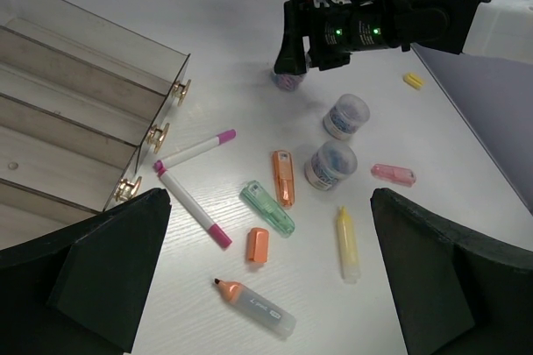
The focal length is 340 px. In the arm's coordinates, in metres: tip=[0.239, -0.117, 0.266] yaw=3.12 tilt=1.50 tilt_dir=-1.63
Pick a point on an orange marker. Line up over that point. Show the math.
Orange marker: pixel (256, 306)
Spot straight below the gripper: (174, 307)
Gap right in the image ~ 0.086 m
Gap up in the image ~ 0.006 m
Image right, in the arm's axes = (cos(yaw), sin(yaw)) = (cos(3.12), sin(3.12)) = (-1.000, 0.022)
Image up, in the arm's axes = (-sin(yaw), cos(yaw)) = (-0.022, -1.000)
Move = gap right * image right + gap up * image up = 0.086 * (-1.000, 0.022) + 0.006 * (-0.022, -1.000) = (-0.086, -0.004) m
Target = tip + move = (0.239, -0.117) + (-0.086, -0.004) = (0.153, -0.121) m
Length of the move = sqrt((-0.086)**2 + (-0.004)**2) = 0.086 m
Lined up to begin with (within 0.02 m)? 0.086 >= 0.02, so no
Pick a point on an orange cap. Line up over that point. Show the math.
Orange cap: pixel (258, 239)
Spot straight below the gripper: (174, 307)
Gap right in the image ~ 0.084 m
Gap up in the image ~ 0.080 m
Image right, in the arm's axes = (cos(yaw), sin(yaw)) = (cos(3.12), sin(3.12)) = (-1.000, 0.022)
Image up, in the arm's axes = (-sin(yaw), cos(yaw)) = (-0.022, -1.000)
Move = gap right * image right + gap up * image up = 0.084 * (-1.000, 0.022) + 0.080 * (-0.022, -1.000) = (-0.086, -0.078) m
Target = tip + move = (0.239, -0.117) + (-0.086, -0.078) = (0.153, -0.195) m
Length of the move = sqrt((-0.086)**2 + (-0.078)**2) = 0.116 m
Lined up to begin with (within 0.02 m)? 0.116 >= 0.02, so no
